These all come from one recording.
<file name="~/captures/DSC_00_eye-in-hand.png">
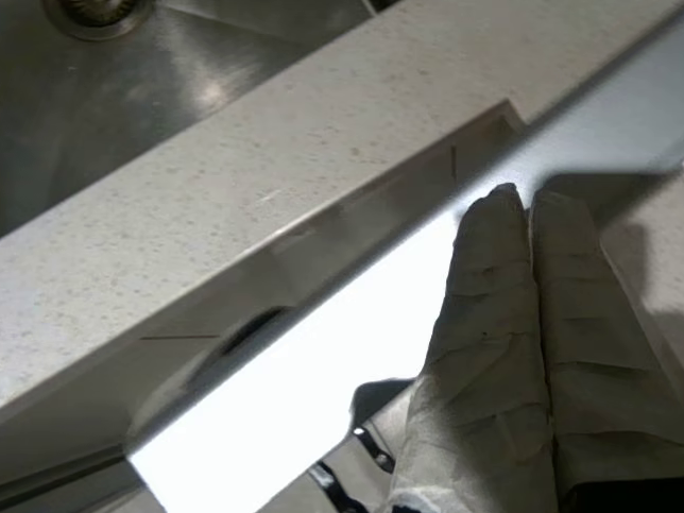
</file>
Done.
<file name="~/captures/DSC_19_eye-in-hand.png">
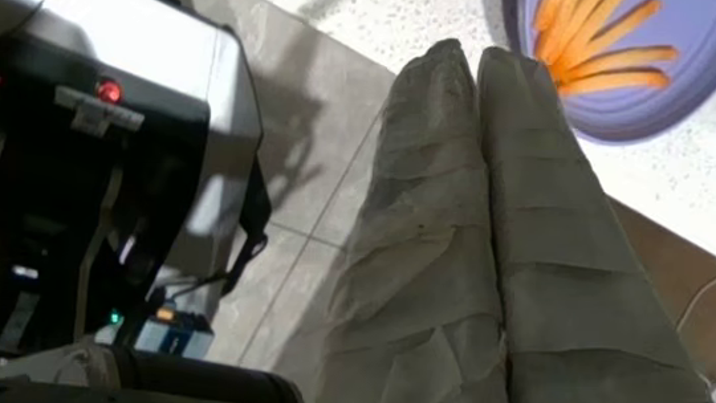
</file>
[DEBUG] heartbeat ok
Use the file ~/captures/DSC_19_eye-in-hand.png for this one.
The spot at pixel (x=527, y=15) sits 43.5 cm from the camera.
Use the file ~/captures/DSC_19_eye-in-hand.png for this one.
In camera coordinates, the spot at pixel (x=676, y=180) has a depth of 59.8 cm.
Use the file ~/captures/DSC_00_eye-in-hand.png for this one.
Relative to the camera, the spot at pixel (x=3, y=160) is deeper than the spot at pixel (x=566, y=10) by 31.4 cm.
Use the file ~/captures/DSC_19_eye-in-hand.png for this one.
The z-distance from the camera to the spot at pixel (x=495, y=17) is 45.4 cm.
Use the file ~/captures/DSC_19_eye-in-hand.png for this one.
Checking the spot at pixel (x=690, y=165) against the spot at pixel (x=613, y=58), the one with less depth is the spot at pixel (x=613, y=58).
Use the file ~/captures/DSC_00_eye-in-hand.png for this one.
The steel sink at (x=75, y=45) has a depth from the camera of 75.7 cm.
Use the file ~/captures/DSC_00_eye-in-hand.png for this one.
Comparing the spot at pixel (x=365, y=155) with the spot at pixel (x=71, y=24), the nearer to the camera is the spot at pixel (x=365, y=155).
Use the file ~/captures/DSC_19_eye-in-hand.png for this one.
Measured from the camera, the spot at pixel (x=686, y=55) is 50.7 cm away.
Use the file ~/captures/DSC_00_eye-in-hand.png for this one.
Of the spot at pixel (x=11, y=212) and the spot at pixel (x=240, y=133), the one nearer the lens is the spot at pixel (x=240, y=133).
